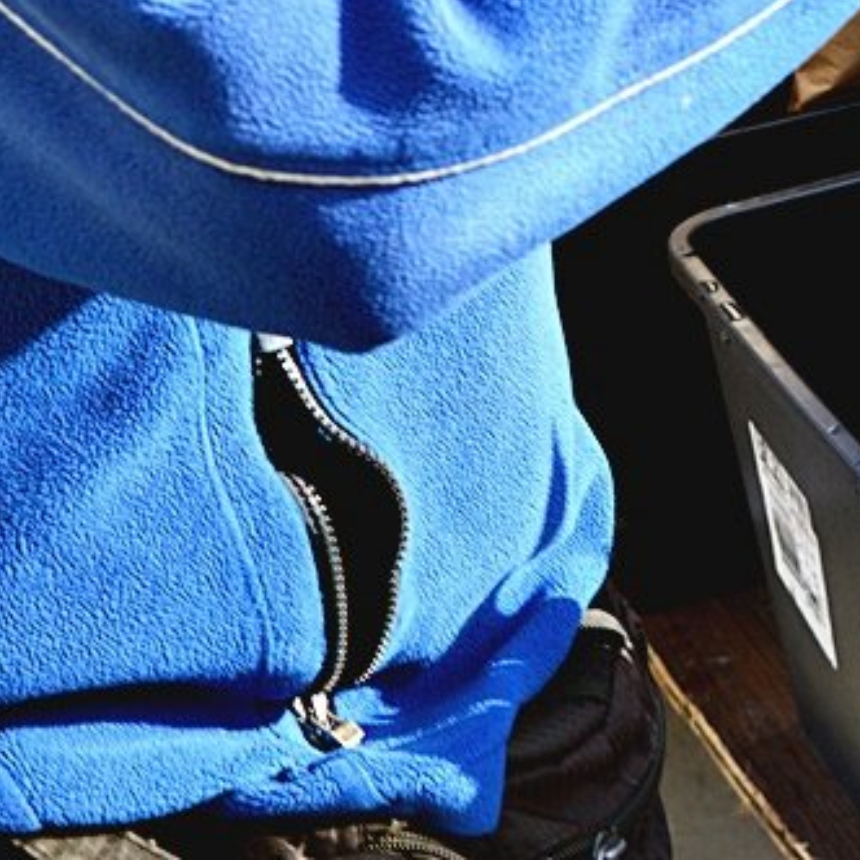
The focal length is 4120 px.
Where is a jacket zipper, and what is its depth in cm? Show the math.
Position in the image: (327, 532)
Edges: (291, 340), (358, 739)
Apparent size = √((358 − 291)² + (739 − 340)²) = 405 px
True size ≈ 14.6 cm
Distance from the camera = focal length × true size ÷ apparent size = 4120 × 14.6 ÷ 405 = 148.5 cm
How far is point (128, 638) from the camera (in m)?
1.435
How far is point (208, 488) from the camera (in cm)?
143.4
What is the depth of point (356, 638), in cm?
149.8
